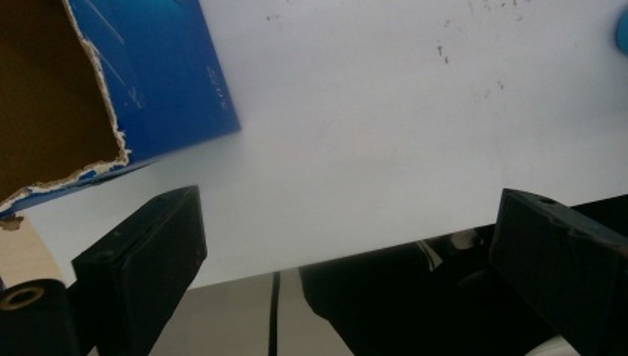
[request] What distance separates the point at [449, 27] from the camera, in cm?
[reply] Roughly 26.1 cm.
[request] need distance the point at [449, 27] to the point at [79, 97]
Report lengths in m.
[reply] Roughly 0.287 m in a straight line.
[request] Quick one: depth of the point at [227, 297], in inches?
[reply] About 42.3 in.
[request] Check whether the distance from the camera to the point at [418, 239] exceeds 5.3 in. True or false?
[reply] True.
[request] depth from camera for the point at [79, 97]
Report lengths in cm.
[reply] 22.7 cm, roughly.
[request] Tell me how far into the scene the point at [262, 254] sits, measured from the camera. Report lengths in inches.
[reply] Roughly 12.3 in from the viewpoint.
